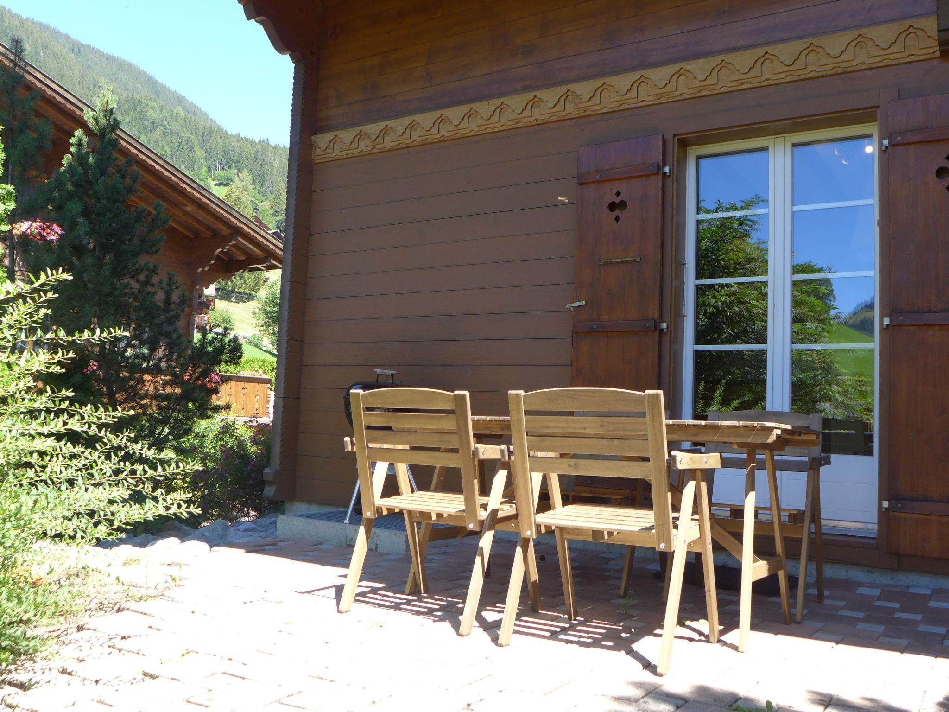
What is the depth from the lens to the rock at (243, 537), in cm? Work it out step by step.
Edge pixels: (229, 532), (263, 532)
True span parallel to the image plane ≈ 22.9 cm
Apparent span = 263 - 229 = 34 px
Focal length ≈ 800 px
Depth = focal length · true span / apparent span = 800 · 22.9 / 34 = 538.8 cm
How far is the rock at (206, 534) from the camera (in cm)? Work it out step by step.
Edge pixels: (183, 540), (230, 531)
True span parallel to the image plane ≈ 32.4 cm
Apparent span = √((230 - 183)² + (540 - 531)²) = 48 px
Depth = focal length · true span / apparent span = 800 · 32.4 / 48 = 540.0 cm
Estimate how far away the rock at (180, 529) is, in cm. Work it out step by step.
Edge pixels: (161, 528), (196, 530)
True span parallel to the image plane ≈ 24.5 cm
Apparent span = √((196 - 161)² + (530 - 528)²) = 35 px
Depth = focal length · true span / apparent span = 800 · 24.5 / 35 = 560.0 cm
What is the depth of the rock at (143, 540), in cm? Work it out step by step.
Edge pixels: (129, 544), (156, 537)
True span parallel to the image plane ≈ 17.5 cm
Apparent span = √((156 - 129)² + (544 - 537)²) = 28 px
Depth = focal length · true span / apparent span = 800 · 17.5 / 28 = 500.0 cm
